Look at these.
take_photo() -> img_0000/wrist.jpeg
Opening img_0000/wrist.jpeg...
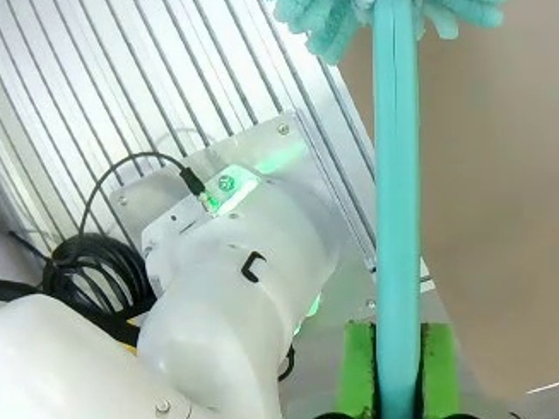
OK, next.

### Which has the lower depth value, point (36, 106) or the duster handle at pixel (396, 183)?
the duster handle at pixel (396, 183)

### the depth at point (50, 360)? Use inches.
12.9 in

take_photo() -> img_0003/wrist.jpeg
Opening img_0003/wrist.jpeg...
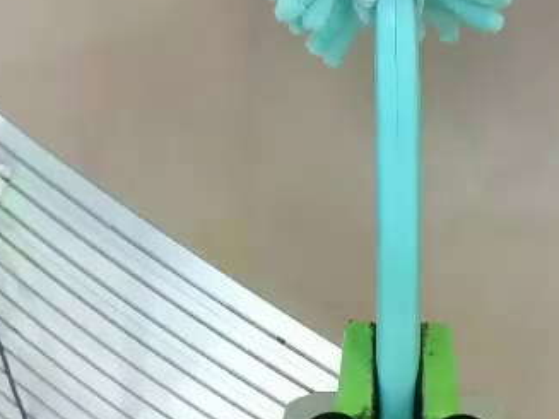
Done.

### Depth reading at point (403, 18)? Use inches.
4.8 in

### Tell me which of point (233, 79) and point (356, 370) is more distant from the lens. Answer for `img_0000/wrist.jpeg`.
point (233, 79)

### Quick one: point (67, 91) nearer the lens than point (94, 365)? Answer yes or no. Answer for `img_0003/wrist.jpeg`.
yes

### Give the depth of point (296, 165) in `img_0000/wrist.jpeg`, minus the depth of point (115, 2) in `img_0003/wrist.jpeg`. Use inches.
5.4 in

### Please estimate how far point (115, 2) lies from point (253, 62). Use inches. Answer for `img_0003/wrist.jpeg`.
5.1 in

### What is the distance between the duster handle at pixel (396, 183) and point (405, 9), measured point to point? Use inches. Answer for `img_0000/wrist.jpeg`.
1.5 in

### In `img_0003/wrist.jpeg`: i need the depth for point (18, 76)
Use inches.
19.5 in

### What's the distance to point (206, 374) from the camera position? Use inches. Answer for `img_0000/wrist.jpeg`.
16.5 in

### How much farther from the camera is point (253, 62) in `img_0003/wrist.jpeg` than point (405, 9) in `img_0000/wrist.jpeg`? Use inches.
13.3 in

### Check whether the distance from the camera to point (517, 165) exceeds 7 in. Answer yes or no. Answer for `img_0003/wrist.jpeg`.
yes

